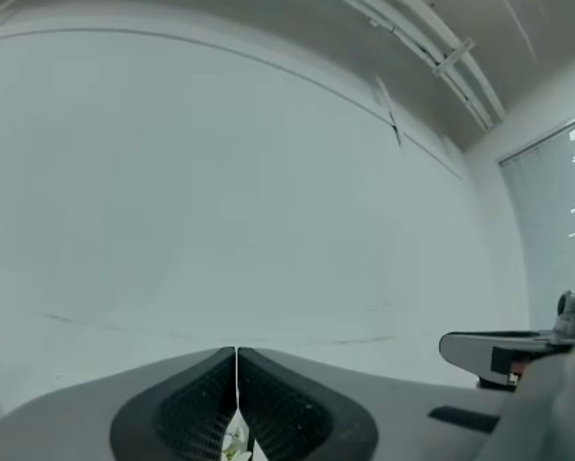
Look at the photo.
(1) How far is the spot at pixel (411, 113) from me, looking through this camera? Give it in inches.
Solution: 63.4 inches.
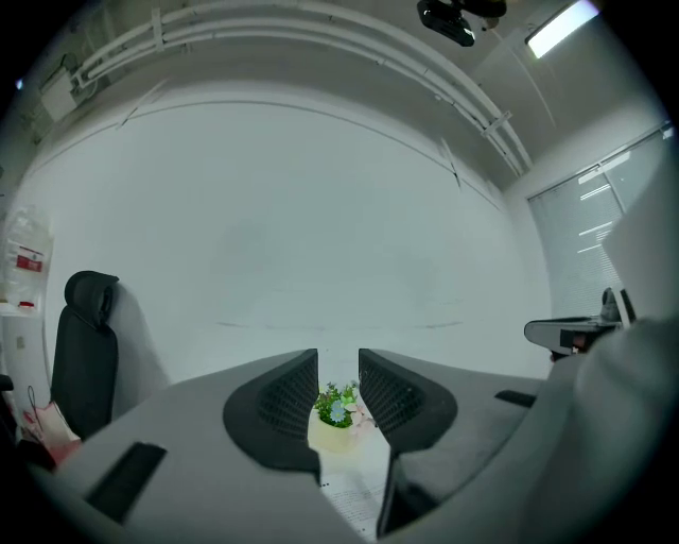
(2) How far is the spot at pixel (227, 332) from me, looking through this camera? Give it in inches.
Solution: 15.3 inches.
